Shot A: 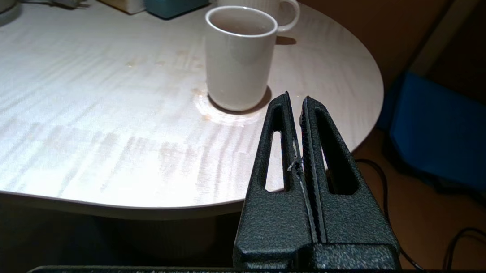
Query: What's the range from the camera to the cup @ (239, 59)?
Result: 276 millimetres
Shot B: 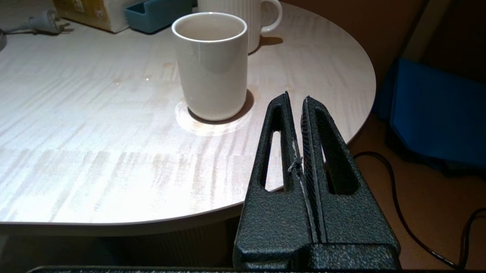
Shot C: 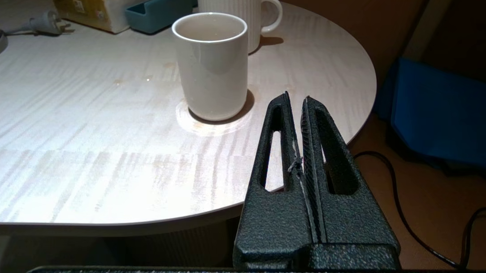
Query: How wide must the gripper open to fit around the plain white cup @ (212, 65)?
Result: 67 millimetres
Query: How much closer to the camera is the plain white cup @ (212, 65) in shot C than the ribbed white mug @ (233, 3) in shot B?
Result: 119 millimetres
